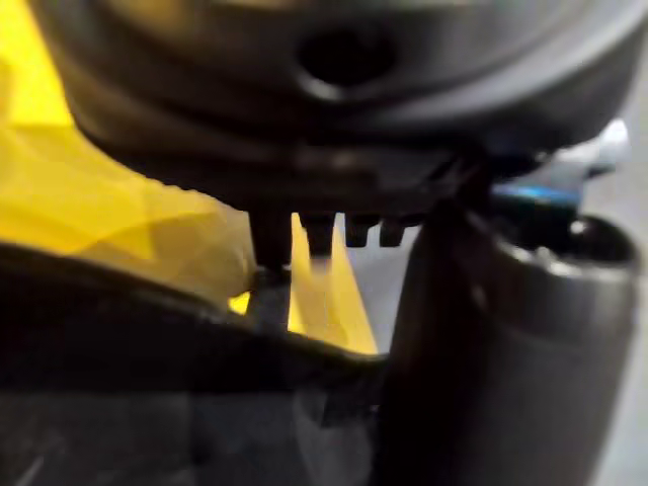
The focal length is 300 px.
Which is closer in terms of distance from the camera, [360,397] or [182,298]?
[182,298]

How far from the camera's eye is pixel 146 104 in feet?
0.146

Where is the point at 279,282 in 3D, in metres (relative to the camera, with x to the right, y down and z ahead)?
(-0.018, 0.008, 0.097)

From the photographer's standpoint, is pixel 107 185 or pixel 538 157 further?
pixel 107 185

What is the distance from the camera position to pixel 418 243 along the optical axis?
0.061m

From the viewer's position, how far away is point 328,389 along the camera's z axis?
0.087 meters

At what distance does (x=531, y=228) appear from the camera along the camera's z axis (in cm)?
5.3

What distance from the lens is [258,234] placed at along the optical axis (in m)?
0.089

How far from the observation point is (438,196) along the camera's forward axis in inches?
2.40

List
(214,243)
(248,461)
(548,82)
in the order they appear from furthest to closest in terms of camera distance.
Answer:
(214,243) > (248,461) > (548,82)

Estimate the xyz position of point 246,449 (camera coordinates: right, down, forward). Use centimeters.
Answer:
(-2.4, 5.0, 8.0)

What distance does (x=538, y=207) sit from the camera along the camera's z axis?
0.174 feet

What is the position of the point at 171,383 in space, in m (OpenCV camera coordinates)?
(-0.036, 0.027, 0.066)

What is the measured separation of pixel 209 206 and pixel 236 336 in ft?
0.240

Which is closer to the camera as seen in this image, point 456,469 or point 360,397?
point 456,469

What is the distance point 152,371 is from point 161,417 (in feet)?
0.035

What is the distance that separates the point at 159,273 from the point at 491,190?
9.4cm

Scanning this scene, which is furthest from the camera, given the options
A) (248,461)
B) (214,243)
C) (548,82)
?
(214,243)

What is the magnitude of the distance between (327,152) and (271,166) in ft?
0.034

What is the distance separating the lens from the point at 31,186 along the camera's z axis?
76mm

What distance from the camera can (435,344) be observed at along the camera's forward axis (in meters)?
0.053

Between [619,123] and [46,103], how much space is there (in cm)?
13.6

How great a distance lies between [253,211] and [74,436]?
54 mm
